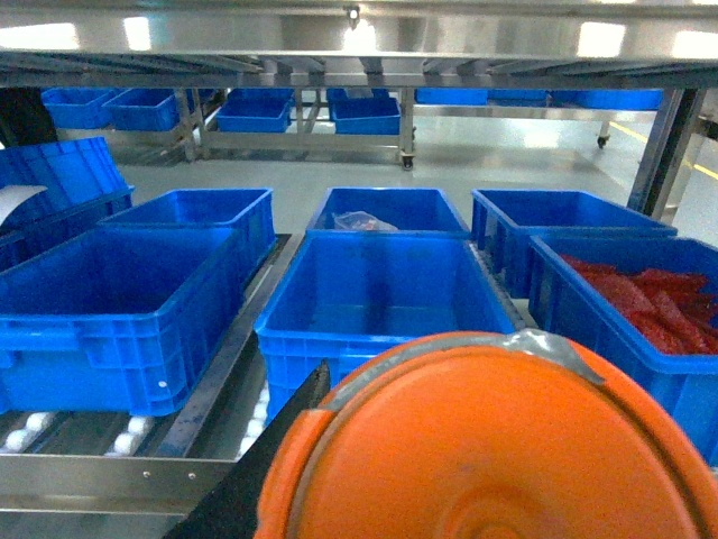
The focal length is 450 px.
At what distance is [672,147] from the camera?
3.597 feet

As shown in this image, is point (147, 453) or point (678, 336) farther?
point (678, 336)

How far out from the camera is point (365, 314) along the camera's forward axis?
3.067 feet

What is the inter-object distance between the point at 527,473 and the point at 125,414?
0.732 meters

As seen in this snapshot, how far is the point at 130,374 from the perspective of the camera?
0.611 m

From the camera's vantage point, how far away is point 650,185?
1.162m

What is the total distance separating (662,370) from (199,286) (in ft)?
2.115

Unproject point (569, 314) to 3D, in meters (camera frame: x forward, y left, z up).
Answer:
(0.748, -0.335, -0.059)

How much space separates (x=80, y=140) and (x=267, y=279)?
0.652m

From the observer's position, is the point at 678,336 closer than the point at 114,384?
No

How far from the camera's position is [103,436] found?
2.099 ft

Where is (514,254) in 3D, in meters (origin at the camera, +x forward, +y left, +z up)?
(0.983, -0.320, 0.054)

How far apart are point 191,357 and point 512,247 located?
26.95 inches

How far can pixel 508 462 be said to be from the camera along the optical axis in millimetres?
85

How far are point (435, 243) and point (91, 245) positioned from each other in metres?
0.717

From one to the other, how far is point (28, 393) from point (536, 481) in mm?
751

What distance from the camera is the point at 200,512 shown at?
7.5 centimetres

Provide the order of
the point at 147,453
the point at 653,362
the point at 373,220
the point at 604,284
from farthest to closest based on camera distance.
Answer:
1. the point at 373,220
2. the point at 604,284
3. the point at 147,453
4. the point at 653,362

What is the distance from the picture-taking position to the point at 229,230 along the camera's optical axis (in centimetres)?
97.6

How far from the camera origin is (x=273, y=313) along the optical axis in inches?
23.75

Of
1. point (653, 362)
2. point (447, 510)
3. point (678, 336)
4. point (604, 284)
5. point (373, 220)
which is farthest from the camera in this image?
point (373, 220)

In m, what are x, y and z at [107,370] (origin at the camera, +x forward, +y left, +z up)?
(0.609, 0.353, -0.123)

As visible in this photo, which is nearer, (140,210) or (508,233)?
(508,233)
